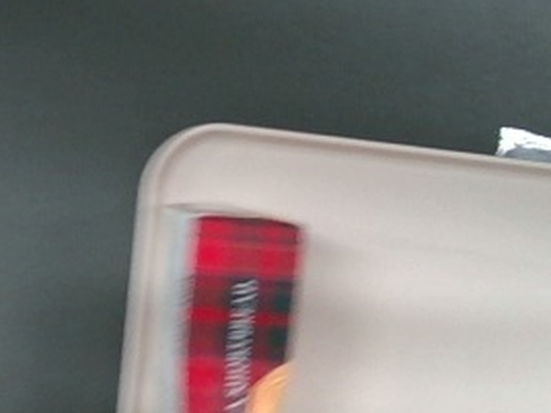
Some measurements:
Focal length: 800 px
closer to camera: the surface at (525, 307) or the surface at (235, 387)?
surface at (235, 387)
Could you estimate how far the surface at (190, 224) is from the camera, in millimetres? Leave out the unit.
278
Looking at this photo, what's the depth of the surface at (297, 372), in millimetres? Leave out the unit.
388
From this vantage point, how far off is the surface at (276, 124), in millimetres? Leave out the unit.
385
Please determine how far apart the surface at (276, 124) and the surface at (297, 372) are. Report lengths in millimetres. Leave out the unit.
120
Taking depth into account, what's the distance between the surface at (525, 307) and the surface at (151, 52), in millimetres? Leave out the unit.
224
